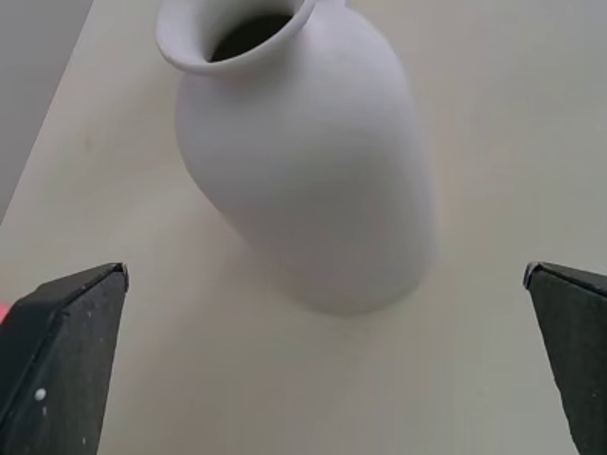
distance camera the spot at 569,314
It's 0.093 metres away.
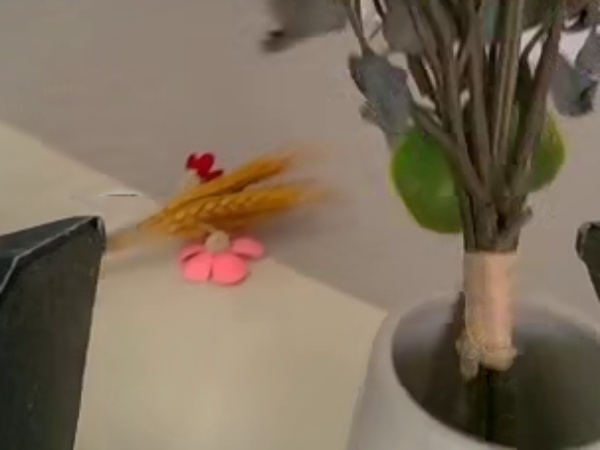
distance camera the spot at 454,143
It's 0.169 metres away.
